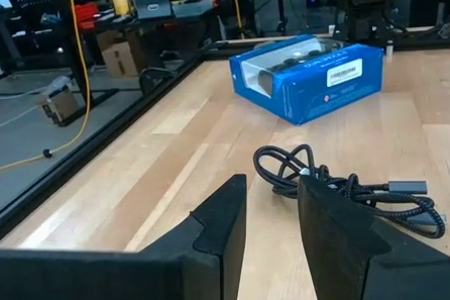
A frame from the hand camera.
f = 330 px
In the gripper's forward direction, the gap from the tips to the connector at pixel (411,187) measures 5.1 inches.
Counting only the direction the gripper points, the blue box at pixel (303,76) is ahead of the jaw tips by 13.6 inches.
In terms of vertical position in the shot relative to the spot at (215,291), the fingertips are further up.
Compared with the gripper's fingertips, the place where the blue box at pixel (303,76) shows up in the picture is higher.
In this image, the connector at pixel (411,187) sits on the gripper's right.
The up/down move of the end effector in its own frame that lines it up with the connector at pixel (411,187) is 2.8 inches down.
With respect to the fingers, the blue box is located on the right.
